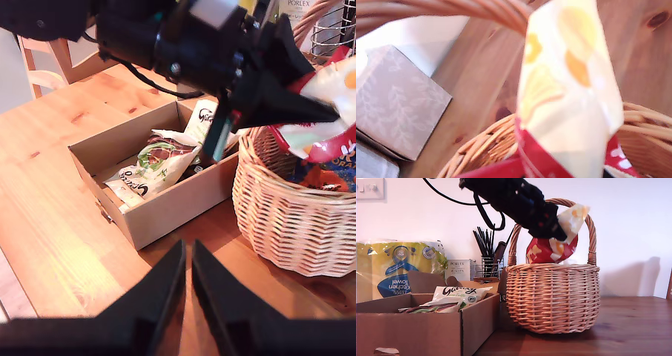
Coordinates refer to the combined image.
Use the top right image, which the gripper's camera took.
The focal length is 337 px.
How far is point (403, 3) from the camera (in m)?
0.131
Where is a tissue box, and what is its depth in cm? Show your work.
Pixel: (393, 102)
Edges: (362, 137), (408, 59)
Apparent size = sqrt((408 - 362)^2 + (137 - 59)^2) = 91 px
Actual size ≈ 11.9 cm
Distance = focal length * actual size / apparent size = 337 * 11.9 / 91 = 44.1 cm
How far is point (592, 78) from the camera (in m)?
0.098
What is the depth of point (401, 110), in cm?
46.6
